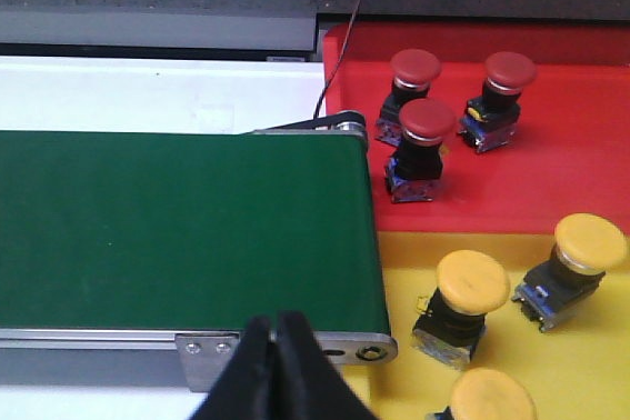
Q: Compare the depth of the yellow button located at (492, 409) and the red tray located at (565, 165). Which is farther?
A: red tray
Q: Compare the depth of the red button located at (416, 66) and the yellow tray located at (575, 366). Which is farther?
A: red button
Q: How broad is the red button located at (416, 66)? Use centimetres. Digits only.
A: 3.5
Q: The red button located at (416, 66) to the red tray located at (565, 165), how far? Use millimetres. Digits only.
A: 155
